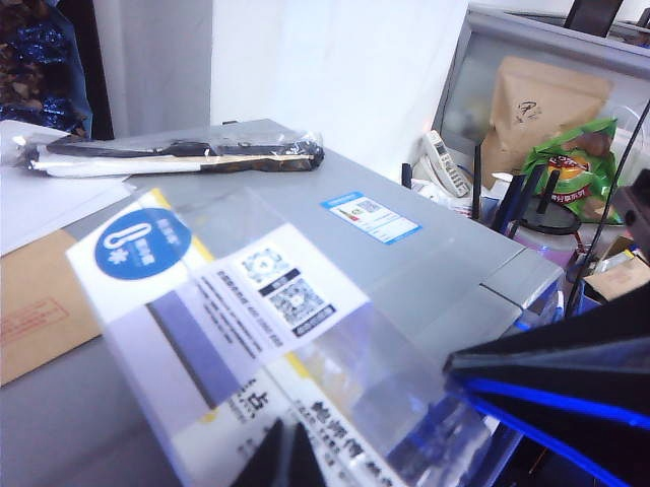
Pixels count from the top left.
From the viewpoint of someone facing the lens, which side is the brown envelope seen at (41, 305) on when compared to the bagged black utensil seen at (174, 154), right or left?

right

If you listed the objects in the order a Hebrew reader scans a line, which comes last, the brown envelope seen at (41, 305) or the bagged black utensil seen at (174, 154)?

the brown envelope

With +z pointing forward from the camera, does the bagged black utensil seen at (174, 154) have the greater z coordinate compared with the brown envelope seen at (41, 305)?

yes

